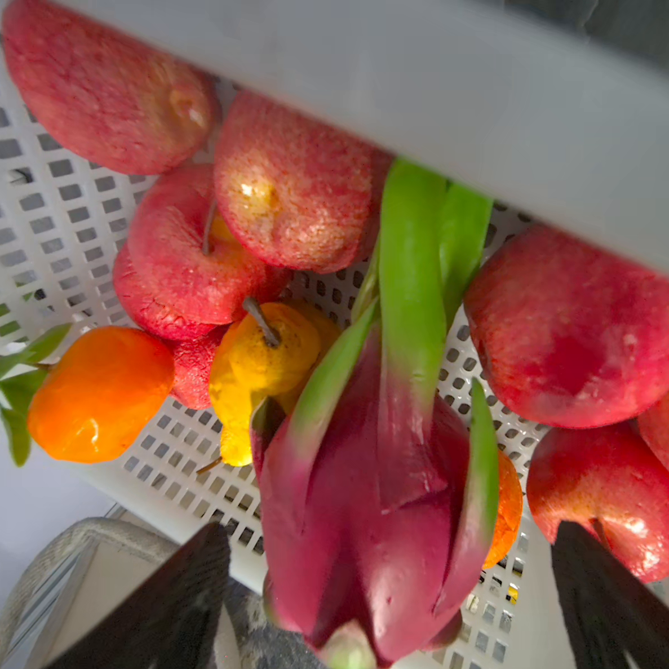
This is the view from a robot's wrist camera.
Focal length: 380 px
If the pear at [260, 357] and the dragon fruit at [372, 527] got mixed up and traded places, where would the pear at [260, 357] sit relative to the dragon fruit at [372, 527] afterward, left or right?
(A) right
(B) left
Answer:
A
Which way does the pear at [260, 357] slide in the picture if it's pulled away from the apples at [576, 327], right or left?
(A) left
(B) right
Answer:
A
Does the pear at [260, 357] fail to be nearer the lens than the apples at [576, 327]?
(A) no
(B) yes
Answer:
B
If a torch held at the camera lights two identical objects, which ends up lit more weakly, the pear at [260, 357] or the apples at [576, 327]?
(A) the pear
(B) the apples
Answer:
A
If detections are sorted by top-left-origin y in ascending order, which comes first, the dragon fruit at [372, 527] or the pear at [260, 357]?
(A) the dragon fruit
(B) the pear
Answer:
B
If we cropped this photo down to only its left half, would the apples at [576, 327] still be in it?
(A) no
(B) yes
Answer:
A
